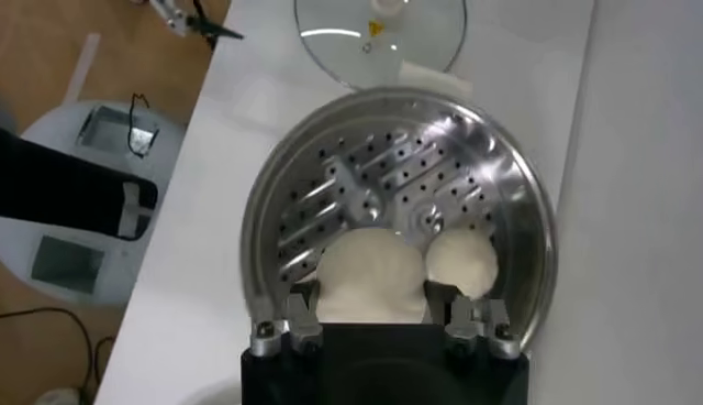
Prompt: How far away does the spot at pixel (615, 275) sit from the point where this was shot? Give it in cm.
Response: Estimated at 59.1 cm.

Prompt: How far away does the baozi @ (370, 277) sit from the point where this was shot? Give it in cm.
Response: Estimated at 23.6 cm.

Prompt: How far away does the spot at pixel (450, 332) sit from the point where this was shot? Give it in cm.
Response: Estimated at 15.5 cm.

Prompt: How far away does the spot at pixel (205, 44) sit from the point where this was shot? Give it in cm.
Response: Estimated at 137.4 cm.

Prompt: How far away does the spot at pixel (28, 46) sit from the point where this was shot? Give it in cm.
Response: Estimated at 131.0 cm.

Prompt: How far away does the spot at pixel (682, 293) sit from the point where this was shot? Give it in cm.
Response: Estimated at 60.0 cm.

